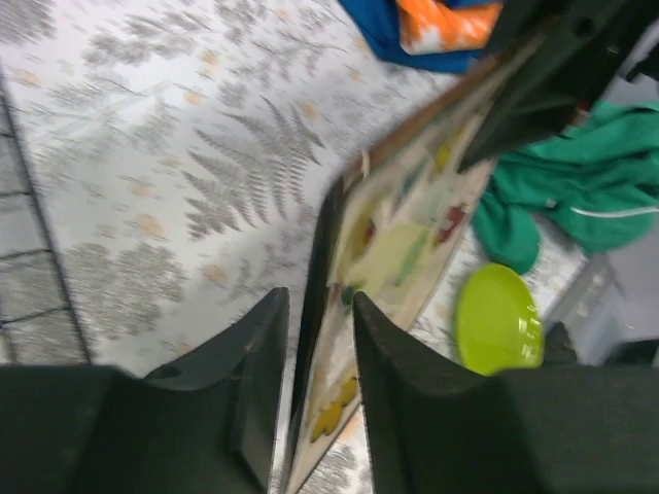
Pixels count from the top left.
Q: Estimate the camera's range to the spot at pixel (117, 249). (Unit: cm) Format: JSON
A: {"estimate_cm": 27.4}
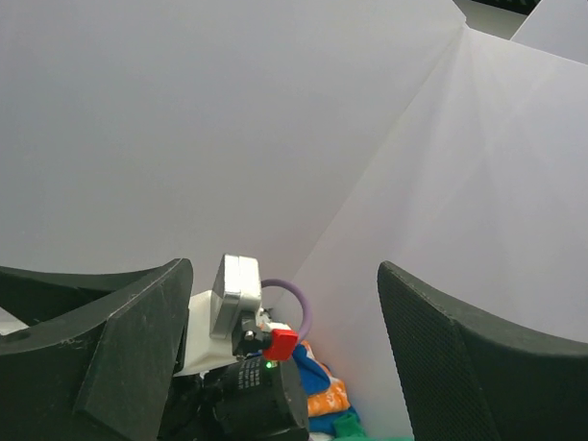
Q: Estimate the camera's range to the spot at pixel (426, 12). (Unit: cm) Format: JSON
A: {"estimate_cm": 82.8}
